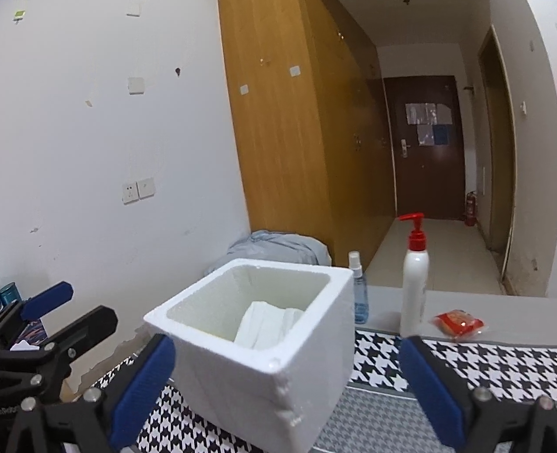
farther one between the point at [434, 193] and the point at [305, 45]: The point at [434, 193]
sensor-to-point at [187, 88] distance: 52.3 inches
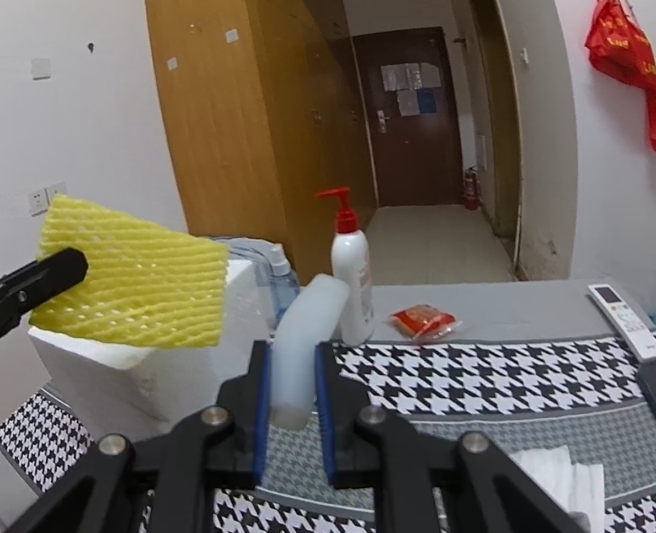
farther one between the point at [353, 532] and the point at [493, 214]: The point at [493, 214]
sensor-to-point at [553, 268] distance: 53.0 inches
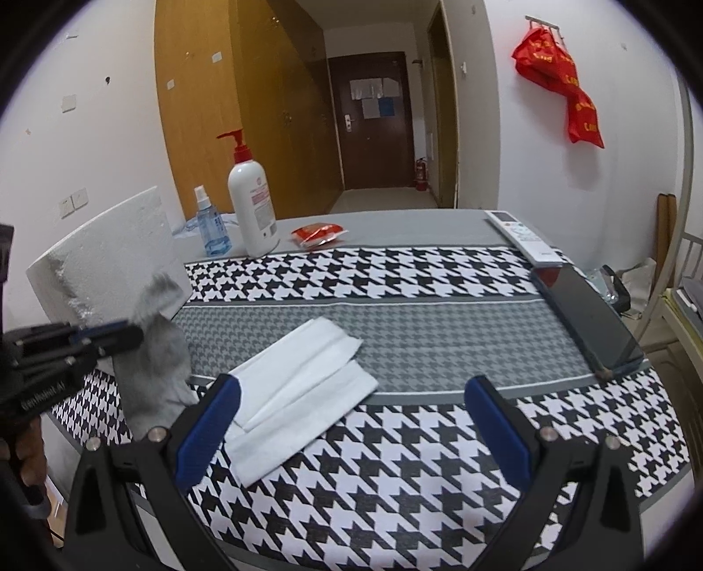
farther one between the point at [486, 194] and the point at [567, 277]: The point at [486, 194]
sensor-to-point at [230, 384] distance: 3.9 inches
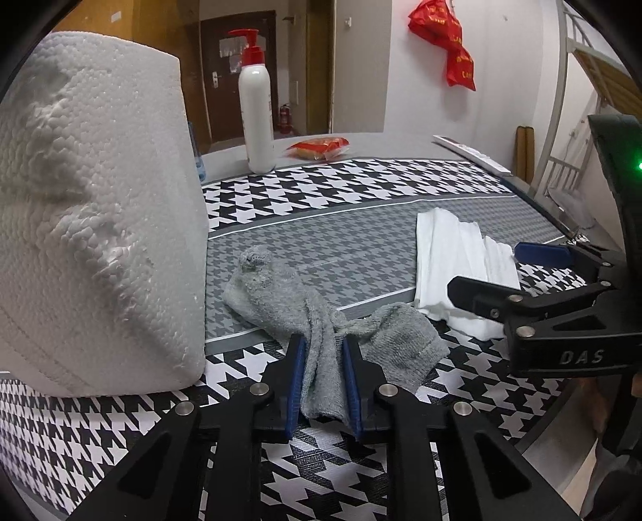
farther one between the point at [369, 390] and the point at [254, 234]: The point at [254, 234]
sensor-to-point at [324, 158] distance: 12.2 inches
